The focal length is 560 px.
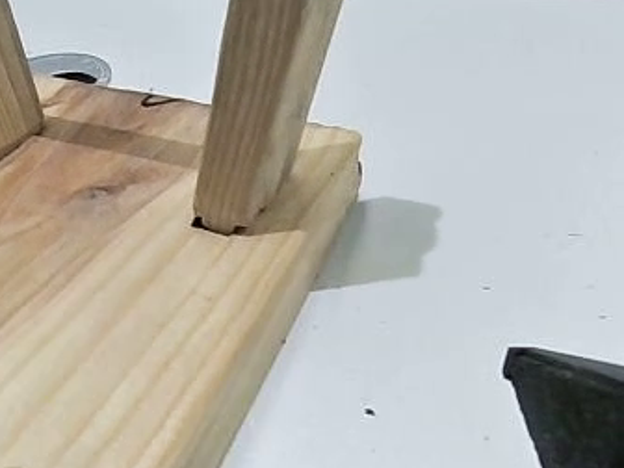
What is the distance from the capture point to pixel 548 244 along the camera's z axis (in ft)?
0.661

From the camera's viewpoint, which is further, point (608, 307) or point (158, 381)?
point (608, 307)

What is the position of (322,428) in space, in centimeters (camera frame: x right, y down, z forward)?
(0.3, 5.0, 14.0)

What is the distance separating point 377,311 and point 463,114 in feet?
0.421

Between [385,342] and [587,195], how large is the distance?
107mm

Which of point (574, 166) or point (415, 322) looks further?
point (574, 166)

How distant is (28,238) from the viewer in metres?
0.162

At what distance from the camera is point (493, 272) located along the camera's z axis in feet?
0.623

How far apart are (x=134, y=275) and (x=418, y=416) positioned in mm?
85

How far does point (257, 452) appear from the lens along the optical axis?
134 mm

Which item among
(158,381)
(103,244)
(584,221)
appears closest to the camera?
(158,381)

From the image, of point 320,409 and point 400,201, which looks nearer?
point 320,409

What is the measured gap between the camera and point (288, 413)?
14.3 centimetres

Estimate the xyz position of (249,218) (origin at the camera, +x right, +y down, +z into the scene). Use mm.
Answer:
(-18, -4, 166)

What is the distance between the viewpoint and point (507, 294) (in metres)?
0.182

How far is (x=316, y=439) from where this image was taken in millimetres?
138

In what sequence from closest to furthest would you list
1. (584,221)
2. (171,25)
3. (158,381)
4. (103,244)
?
(158,381) < (103,244) < (584,221) < (171,25)

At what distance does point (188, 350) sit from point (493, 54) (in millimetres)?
246

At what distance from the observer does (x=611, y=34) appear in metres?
0.338

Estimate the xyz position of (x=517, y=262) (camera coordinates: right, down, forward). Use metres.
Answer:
(0.066, 0.010, 0.194)

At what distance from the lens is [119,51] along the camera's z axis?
12.40 inches

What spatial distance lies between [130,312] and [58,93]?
0.431 ft

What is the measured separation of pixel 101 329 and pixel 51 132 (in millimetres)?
106
